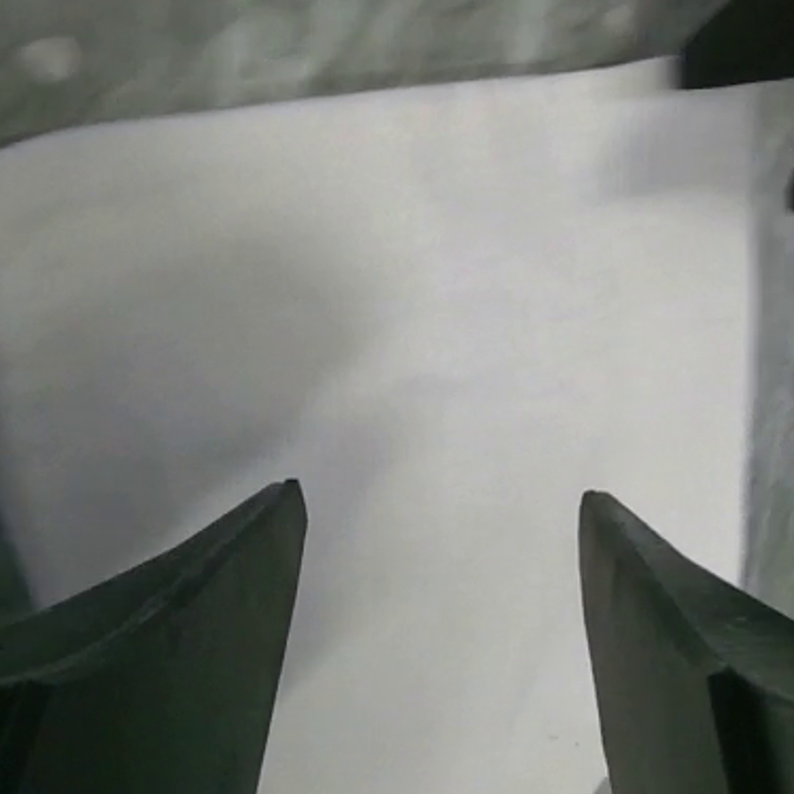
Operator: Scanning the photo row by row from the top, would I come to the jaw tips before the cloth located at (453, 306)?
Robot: No
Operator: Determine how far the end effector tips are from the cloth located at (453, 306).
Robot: About 3.1 in
